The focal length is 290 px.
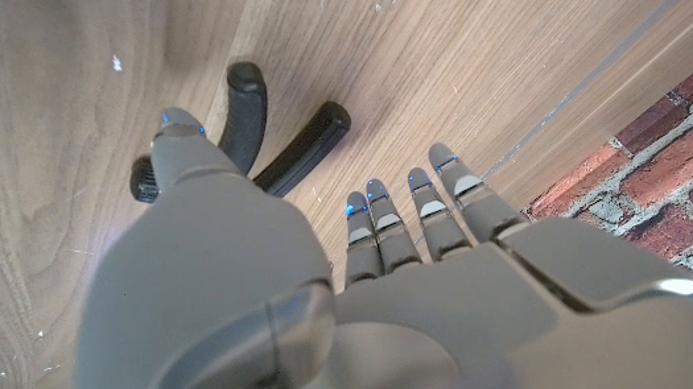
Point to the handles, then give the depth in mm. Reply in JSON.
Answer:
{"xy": [304, 150], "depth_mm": 214}

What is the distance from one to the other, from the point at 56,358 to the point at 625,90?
2.408ft

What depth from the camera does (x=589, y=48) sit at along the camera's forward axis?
27.5 centimetres

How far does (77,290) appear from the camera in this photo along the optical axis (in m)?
0.258

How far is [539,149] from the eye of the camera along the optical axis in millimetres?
405

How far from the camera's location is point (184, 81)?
0.165m

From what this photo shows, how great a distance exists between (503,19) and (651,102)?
43.5 cm

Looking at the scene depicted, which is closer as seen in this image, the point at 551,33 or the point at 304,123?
the point at 304,123

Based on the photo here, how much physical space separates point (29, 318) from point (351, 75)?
1.048ft

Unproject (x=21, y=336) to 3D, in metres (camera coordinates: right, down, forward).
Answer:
(-0.282, 0.115, 0.275)

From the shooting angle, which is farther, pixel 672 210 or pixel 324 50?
pixel 672 210

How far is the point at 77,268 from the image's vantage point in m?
0.240

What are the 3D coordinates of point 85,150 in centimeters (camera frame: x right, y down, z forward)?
(-14.4, -2.2, 17.4)

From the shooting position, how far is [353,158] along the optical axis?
266 millimetres

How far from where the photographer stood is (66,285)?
248 millimetres

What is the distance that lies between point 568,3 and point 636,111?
365mm

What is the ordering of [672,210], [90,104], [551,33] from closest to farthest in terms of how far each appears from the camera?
1. [90,104]
2. [551,33]
3. [672,210]

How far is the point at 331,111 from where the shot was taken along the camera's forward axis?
205mm
